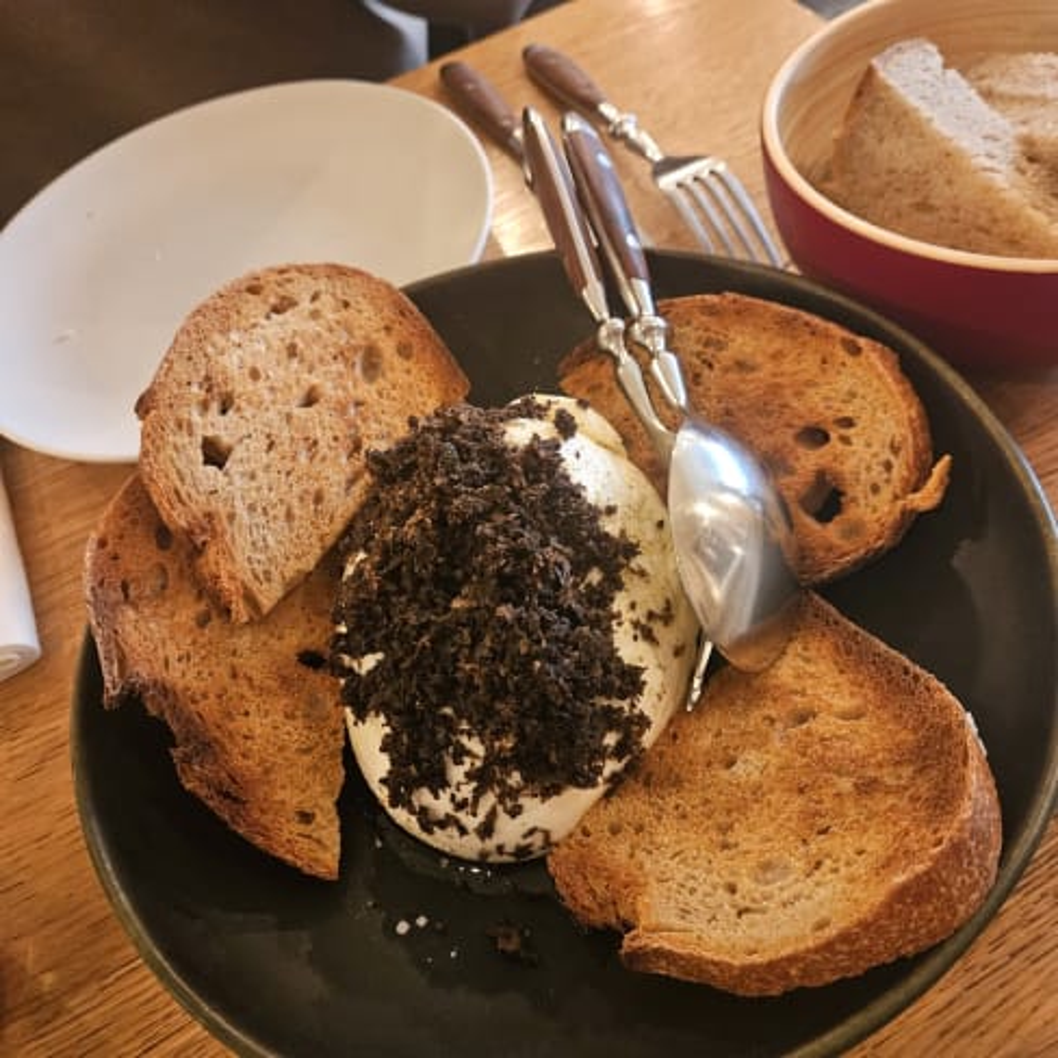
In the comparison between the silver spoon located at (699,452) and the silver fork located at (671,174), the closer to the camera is the silver spoon.
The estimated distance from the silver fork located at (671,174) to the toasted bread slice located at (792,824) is 30 centimetres.
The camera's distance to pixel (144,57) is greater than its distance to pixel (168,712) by 31 centimetres.
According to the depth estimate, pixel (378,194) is 71 centimetres from the camera.
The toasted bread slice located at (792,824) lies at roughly 46 centimetres from the camera.
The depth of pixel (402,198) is 70 centimetres.
